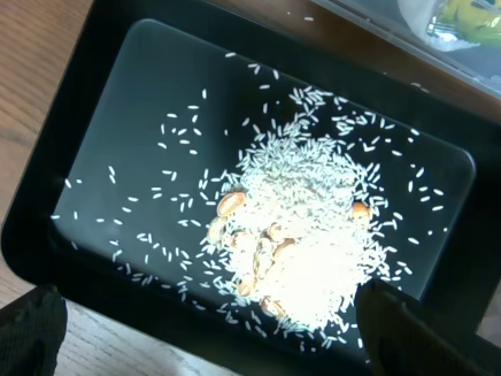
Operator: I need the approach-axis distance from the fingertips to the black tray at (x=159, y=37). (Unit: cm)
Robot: Around 18.9 cm.
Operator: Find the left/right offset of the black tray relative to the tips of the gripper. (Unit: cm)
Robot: Left 3.1 cm.
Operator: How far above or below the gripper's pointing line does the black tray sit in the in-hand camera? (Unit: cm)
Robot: Up 4.2 cm.
